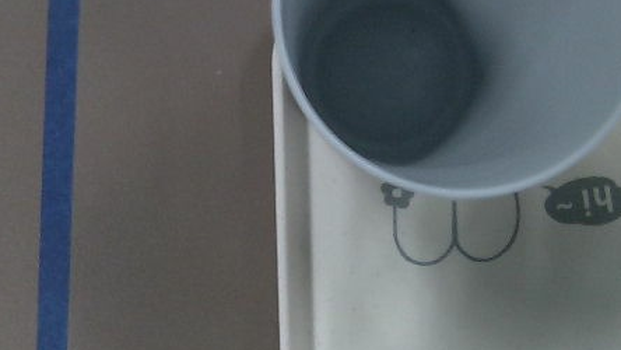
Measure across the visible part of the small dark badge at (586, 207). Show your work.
Actual size ≈ 1.5 cm
Endpoints: (586, 178), (586, 224)
Size in pixels = 224 - 178 = 46 px
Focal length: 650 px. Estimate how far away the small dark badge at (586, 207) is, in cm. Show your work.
Depth = focal length · actual size / size in pixels = 650 · 1.5 / 46 = 21.2 cm
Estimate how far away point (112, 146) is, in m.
0.21
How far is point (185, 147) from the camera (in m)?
0.21
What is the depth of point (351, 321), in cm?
21.4
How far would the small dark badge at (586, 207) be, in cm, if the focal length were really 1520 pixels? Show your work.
Depth = focal length · actual size / size in pixels = 1520 · 1.5 / 46 = 49.6 cm
